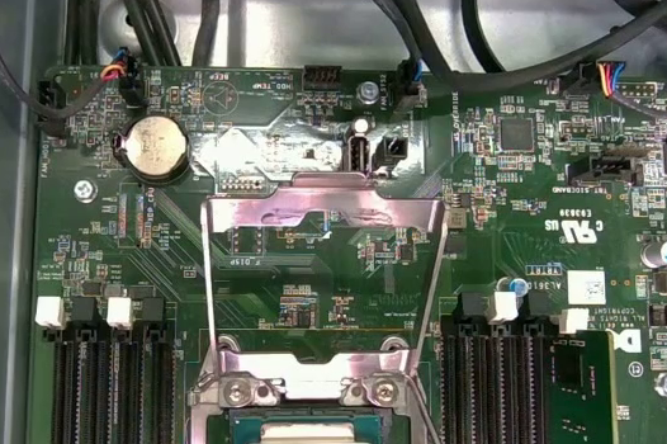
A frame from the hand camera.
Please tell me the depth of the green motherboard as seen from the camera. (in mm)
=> 153 mm
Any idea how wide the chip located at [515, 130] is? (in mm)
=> 12 mm
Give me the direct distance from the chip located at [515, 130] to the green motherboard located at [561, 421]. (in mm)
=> 97 mm
